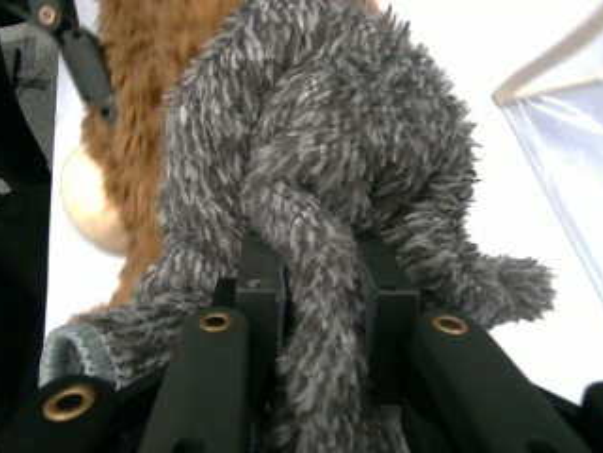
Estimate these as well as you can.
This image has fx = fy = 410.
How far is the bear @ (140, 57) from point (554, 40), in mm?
290mm
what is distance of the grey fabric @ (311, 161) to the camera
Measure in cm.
8.8cm
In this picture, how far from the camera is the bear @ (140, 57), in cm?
15.0cm
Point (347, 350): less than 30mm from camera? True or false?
False
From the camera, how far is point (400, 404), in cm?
7.6cm
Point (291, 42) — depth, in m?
0.099m
